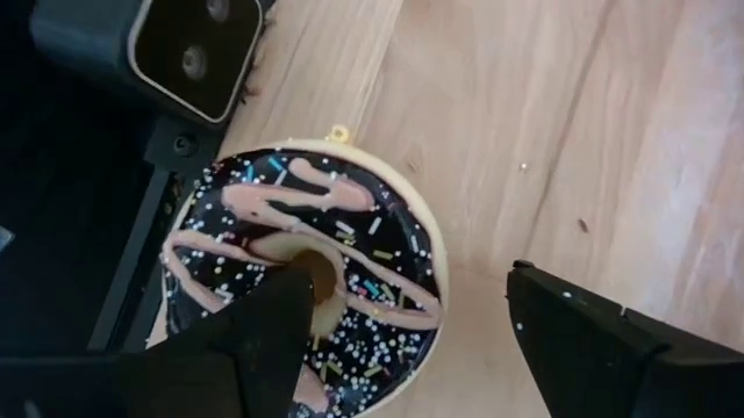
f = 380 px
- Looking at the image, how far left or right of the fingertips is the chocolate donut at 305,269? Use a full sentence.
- In the left-right direction, the chocolate donut at 305,269 is displaced from the claw by 2.8 centimetres left.
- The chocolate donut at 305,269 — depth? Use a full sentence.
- By my estimate, the chocolate donut at 305,269 is 9.8 centimetres from the camera.
